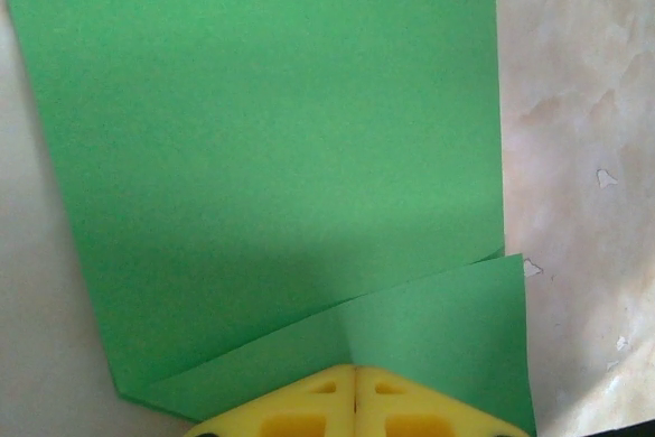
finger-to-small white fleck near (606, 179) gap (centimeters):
12.3
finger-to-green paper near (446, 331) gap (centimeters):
3.1
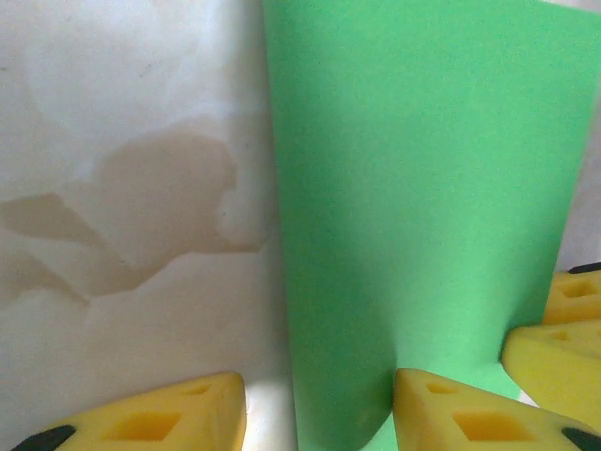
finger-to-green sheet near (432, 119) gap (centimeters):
6.9
